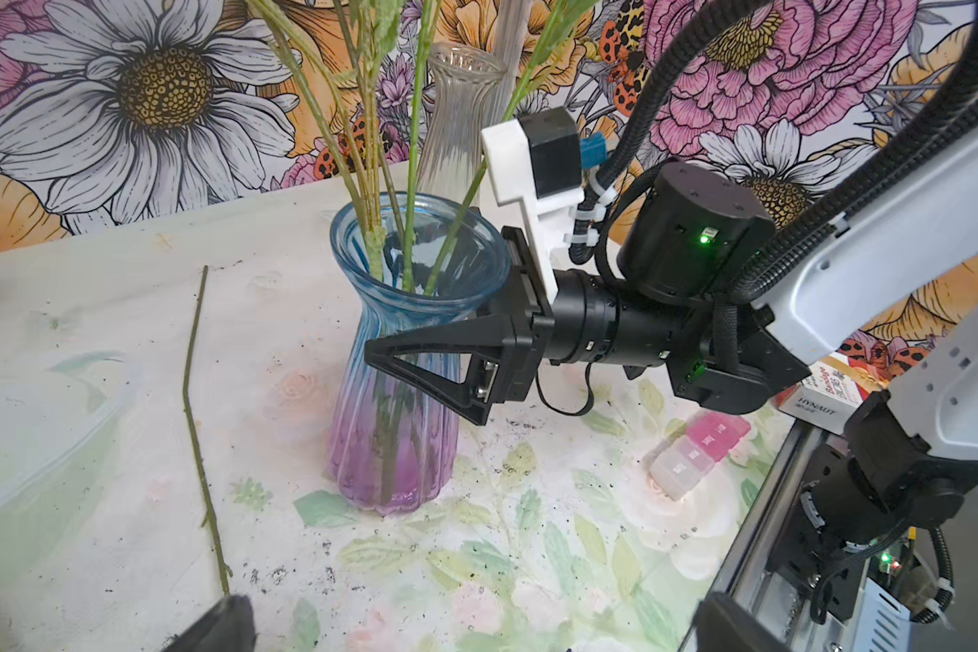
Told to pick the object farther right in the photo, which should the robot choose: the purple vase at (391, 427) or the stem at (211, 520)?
The purple vase
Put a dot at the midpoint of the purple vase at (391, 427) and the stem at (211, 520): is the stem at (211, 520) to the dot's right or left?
Left
